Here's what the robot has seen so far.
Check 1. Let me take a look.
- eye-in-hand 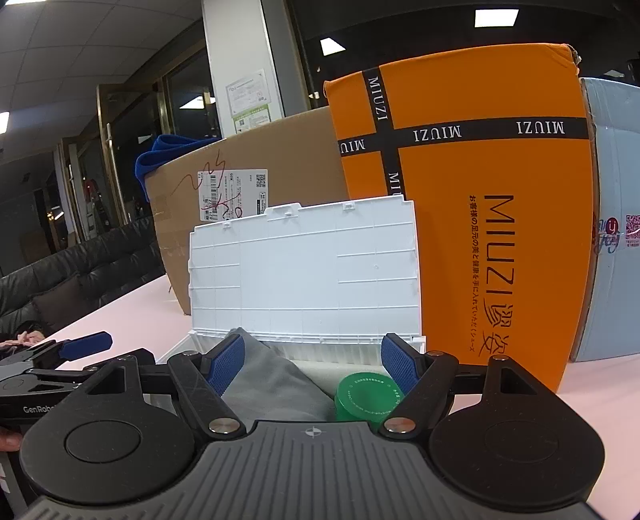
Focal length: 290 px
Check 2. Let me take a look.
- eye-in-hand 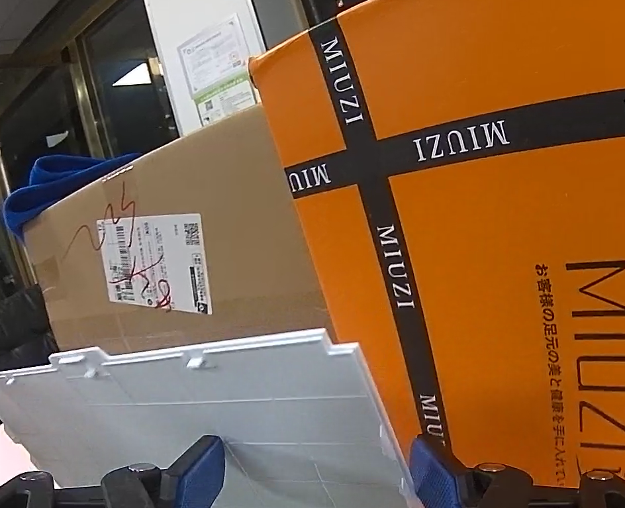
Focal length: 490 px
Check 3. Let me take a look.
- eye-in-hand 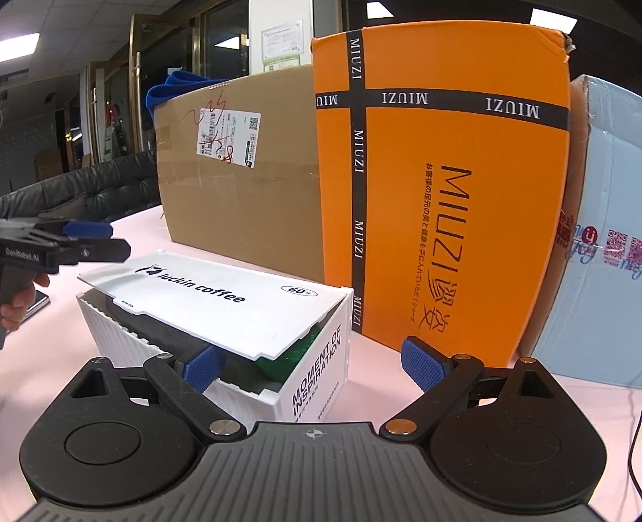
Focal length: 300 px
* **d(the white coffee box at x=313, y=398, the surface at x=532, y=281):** 16.9 centimetres
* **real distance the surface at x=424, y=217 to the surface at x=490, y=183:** 5.9 centimetres
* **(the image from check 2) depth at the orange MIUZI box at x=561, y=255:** 15.3 centimetres
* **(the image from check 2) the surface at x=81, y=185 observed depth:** 47.3 centimetres
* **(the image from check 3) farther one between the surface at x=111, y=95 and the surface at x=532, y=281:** The surface at x=111, y=95
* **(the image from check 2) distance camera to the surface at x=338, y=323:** 22.9 centimetres
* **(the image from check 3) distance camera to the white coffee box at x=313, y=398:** 17.5 centimetres
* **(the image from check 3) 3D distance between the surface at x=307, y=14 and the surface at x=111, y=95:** 378.0 centimetres
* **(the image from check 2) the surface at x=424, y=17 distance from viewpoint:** 15.6 centimetres
